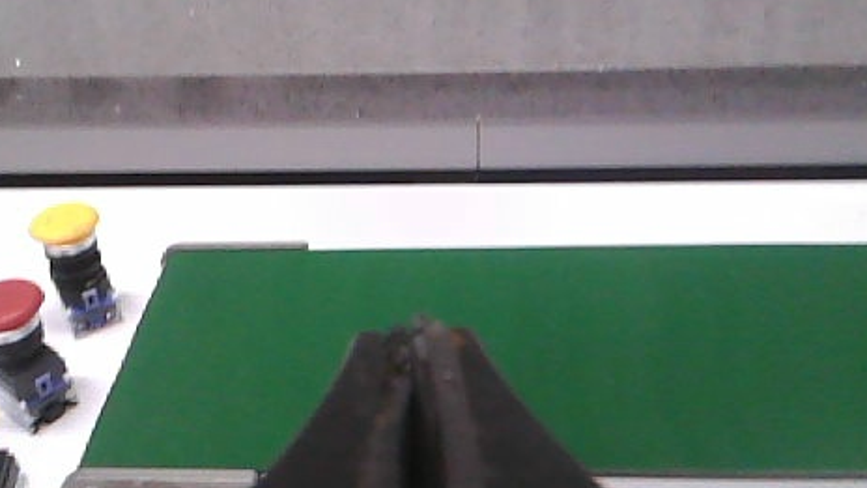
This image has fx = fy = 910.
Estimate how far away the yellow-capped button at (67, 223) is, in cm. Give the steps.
True size ~ 3.7 cm
Endpoints: (30, 228), (98, 220)
Size in pixels = sqrt((98 - 30)**2 + (228 - 220)**2) = 68 px
Depth = focal length * true size / size in pixels = 910 * 3.7 / 68 = 49.5 cm
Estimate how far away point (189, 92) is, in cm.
63.0
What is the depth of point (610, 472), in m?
0.361
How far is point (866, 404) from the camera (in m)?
0.384
